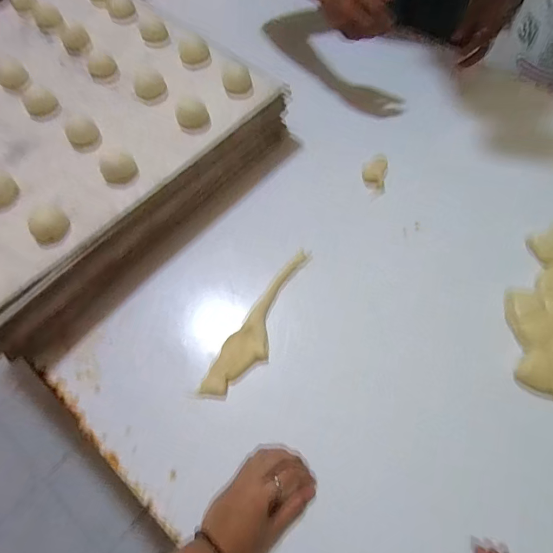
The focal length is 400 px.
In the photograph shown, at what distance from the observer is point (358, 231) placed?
707 millimetres

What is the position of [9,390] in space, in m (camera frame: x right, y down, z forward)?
(-0.362, 0.155, 0.542)

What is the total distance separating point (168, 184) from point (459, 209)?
0.534 m

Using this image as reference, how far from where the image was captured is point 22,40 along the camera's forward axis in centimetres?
76.3

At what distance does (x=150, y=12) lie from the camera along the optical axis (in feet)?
2.564

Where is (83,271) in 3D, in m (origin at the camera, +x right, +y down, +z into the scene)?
(-0.270, -0.007, 0.560)

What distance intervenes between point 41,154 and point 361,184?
53.1 cm

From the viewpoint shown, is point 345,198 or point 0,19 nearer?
point 345,198

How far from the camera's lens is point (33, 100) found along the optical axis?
26.41 inches

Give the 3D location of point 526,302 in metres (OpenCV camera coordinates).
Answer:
(0.377, 0.040, 0.604)

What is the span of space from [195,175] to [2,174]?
0.274 m

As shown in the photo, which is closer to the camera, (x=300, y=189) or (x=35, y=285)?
(x=35, y=285)

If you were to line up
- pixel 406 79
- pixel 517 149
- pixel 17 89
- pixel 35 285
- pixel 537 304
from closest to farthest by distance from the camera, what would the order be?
pixel 35 285 < pixel 537 304 < pixel 17 89 < pixel 517 149 < pixel 406 79

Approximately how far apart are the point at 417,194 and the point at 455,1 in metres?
0.546

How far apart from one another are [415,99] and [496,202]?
271mm

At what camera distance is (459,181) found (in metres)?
0.766

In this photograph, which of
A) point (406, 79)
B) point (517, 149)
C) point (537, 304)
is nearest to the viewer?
point (537, 304)

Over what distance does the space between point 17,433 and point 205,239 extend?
1.287ft

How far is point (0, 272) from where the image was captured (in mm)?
515

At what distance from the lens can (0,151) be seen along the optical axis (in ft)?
2.057

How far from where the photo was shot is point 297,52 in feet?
3.144

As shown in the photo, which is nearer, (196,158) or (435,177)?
(196,158)

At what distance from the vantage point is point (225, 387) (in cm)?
55.5
